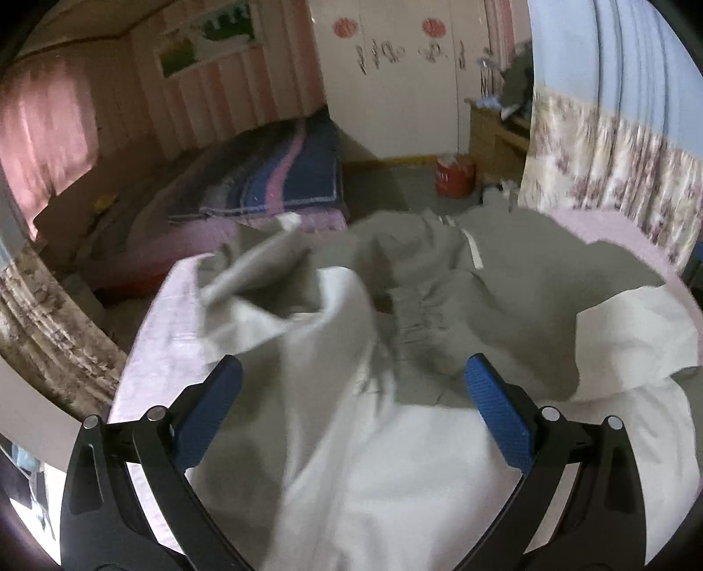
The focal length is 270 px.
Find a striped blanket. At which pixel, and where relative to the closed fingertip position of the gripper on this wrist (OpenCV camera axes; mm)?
(272, 184), offset (-360, -478, 1010)

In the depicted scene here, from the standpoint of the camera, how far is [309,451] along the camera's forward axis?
169 millimetres

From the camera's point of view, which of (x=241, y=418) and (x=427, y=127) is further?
(x=427, y=127)

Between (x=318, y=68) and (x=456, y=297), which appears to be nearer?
(x=456, y=297)

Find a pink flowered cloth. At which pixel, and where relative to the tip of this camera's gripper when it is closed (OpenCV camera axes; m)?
(144, 352), offset (-0.303, 0.068, 0.172)

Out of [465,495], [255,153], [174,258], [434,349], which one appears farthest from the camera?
[255,153]

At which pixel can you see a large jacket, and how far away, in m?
(396, 461), 0.168 m

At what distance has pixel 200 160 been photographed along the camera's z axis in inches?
73.09

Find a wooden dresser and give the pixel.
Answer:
(497, 136)

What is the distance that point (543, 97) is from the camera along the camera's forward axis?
1.059 ft

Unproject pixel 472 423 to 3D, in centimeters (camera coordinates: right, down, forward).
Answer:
(9.4, 11.0, 17.5)

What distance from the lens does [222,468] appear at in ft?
0.456

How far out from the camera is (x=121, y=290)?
4.480ft

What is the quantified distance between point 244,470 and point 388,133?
8.227 feet

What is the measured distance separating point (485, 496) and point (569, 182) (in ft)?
1.819

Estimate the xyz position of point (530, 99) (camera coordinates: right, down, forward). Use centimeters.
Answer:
(90.8, -92.7, 91.8)

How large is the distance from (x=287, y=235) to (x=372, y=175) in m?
2.172

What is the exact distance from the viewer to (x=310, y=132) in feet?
5.874

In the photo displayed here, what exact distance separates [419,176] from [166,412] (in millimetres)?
2369

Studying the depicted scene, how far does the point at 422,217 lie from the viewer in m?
0.312

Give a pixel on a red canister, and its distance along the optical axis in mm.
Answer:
[455, 175], 1719 mm

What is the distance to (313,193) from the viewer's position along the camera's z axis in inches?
43.64
